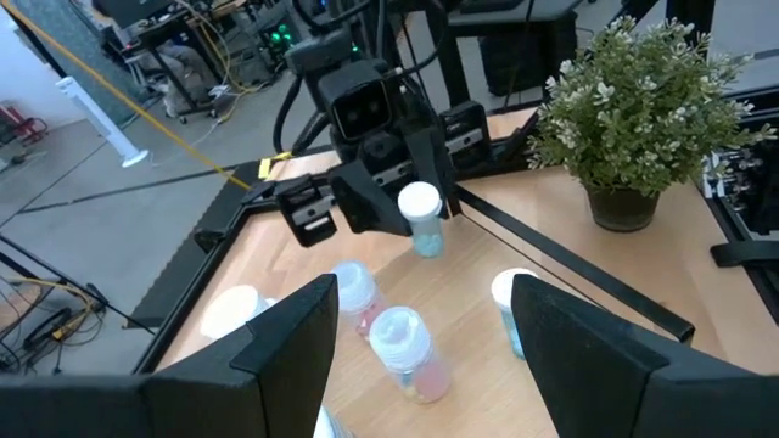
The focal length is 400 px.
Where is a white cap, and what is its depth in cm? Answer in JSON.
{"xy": [419, 197], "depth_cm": 25.7}
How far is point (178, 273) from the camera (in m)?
2.309
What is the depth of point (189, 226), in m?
2.704
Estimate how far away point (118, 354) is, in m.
1.972
